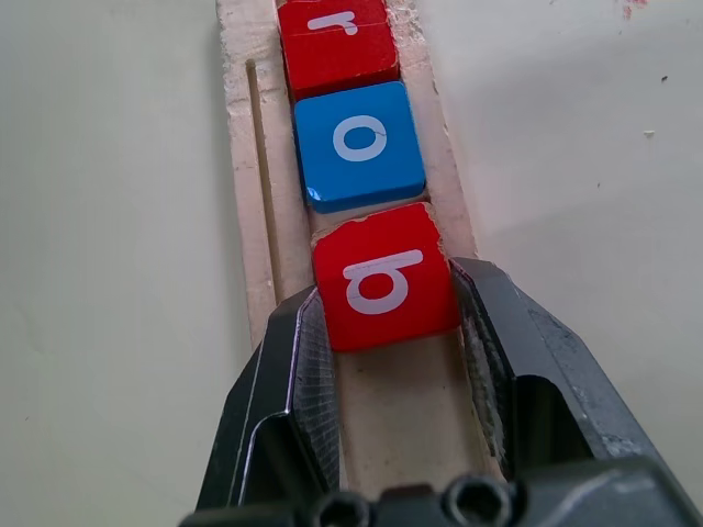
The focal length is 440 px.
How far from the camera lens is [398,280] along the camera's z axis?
0.096m

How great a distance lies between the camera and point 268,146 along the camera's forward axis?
0.393ft

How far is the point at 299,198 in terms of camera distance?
0.384 ft

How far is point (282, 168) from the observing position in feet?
0.389

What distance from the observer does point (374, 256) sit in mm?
97

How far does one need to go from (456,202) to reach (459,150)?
1.7 cm

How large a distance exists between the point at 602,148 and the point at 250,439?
120mm

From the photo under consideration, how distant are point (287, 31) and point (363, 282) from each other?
0.078 metres

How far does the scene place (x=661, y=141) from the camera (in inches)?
4.82

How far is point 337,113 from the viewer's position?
115 millimetres

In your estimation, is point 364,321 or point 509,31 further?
point 509,31

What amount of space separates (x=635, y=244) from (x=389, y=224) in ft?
0.229

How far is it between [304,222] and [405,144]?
0.110ft

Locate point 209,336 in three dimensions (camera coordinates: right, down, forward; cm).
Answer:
(-3.5, 1.9, 11.1)

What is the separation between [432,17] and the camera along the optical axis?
0.433 feet

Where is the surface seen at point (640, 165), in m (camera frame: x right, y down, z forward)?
(0.083, -0.027, 0.121)

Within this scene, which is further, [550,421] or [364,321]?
[364,321]

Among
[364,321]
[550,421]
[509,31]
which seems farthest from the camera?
[509,31]

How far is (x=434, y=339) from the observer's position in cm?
11.0

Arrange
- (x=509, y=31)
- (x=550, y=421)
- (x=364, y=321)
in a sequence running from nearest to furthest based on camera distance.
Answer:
(x=550, y=421) → (x=364, y=321) → (x=509, y=31)

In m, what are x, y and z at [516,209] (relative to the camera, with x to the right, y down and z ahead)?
(0.047, -0.015, 0.118)

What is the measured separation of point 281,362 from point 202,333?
49 mm

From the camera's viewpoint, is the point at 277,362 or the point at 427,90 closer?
the point at 277,362
